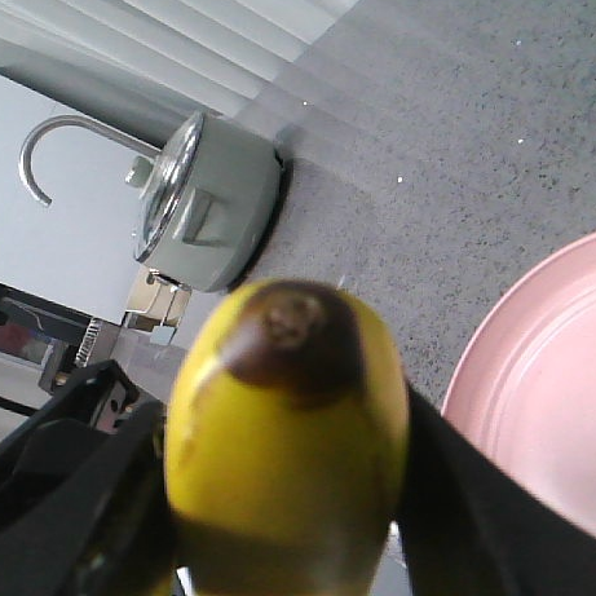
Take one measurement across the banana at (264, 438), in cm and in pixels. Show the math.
Actual span: about 3.1 cm
Opposite edges: (167, 438), (406, 438)
Apparent span = 406 - 167 = 239 px
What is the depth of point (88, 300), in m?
1.597
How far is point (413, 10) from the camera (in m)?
0.713
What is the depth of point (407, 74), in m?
0.657
